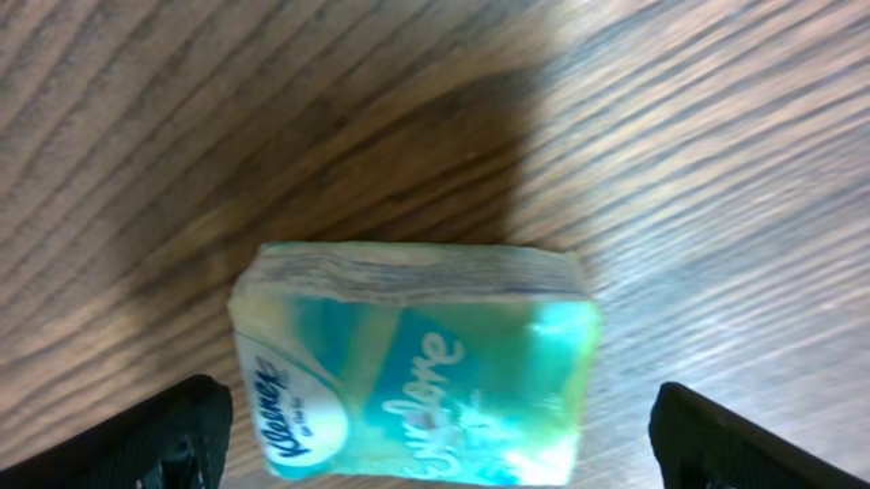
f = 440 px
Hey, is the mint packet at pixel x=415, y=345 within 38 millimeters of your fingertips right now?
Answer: Yes
